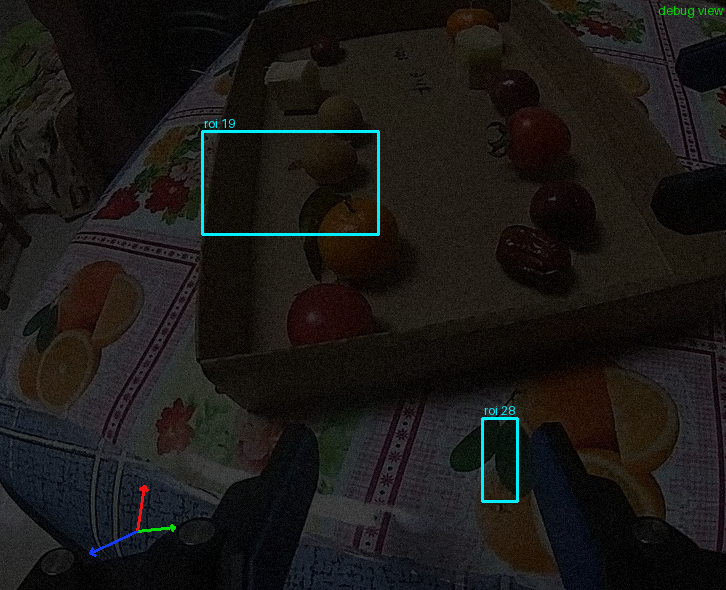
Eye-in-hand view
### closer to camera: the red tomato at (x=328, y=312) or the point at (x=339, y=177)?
The red tomato at (x=328, y=312).

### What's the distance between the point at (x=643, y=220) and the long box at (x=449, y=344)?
About 5.2 in.

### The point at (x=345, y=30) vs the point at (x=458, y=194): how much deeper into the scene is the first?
About 4.5 in.

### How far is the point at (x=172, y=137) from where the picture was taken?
About 12.7 in.

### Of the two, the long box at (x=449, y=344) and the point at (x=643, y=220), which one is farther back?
The point at (x=643, y=220).

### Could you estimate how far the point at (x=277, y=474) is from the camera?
About 3.8 in.

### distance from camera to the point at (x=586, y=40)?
About 12.6 in.

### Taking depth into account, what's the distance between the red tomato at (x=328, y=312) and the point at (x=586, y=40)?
About 12.1 in.

